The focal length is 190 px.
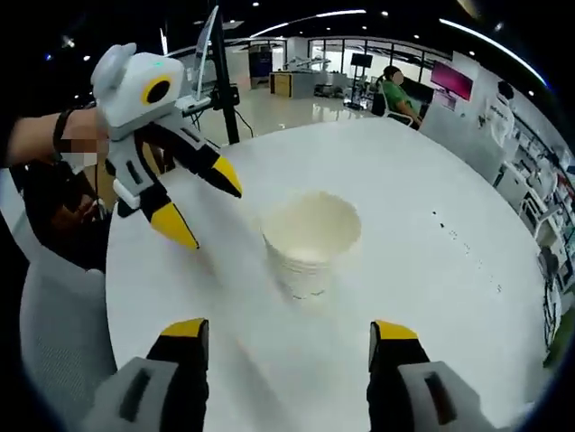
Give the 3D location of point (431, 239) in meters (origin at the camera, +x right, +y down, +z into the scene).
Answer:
(0.255, 0.037, 0.262)

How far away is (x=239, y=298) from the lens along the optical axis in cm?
20.8

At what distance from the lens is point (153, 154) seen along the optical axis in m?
1.33

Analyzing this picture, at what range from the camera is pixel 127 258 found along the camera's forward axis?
242 mm

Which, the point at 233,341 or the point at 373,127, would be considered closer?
the point at 233,341

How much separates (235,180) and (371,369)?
203 millimetres

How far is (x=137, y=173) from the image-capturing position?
0.12 m

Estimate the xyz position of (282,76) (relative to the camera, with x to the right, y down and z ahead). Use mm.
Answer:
(-128, -3356, 3641)

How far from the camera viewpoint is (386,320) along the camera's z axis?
7.12 inches

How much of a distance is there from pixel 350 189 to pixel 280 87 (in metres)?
4.72

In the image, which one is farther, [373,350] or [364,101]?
[364,101]

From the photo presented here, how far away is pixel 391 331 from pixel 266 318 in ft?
0.49

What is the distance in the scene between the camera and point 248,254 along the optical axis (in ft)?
0.83

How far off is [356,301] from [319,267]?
0.12 metres

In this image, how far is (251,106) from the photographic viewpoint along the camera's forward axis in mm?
3550

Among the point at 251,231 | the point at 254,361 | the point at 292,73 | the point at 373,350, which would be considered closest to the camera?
the point at 373,350

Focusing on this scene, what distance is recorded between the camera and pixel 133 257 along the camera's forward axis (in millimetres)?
245

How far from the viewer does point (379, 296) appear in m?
0.20

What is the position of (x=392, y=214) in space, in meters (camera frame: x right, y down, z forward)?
(0.188, -0.005, 0.304)

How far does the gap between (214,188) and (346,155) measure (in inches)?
12.63

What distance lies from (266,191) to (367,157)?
285 millimetres

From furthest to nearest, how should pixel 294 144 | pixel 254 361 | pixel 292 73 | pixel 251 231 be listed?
pixel 292 73, pixel 294 144, pixel 251 231, pixel 254 361

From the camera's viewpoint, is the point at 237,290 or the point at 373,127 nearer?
the point at 237,290
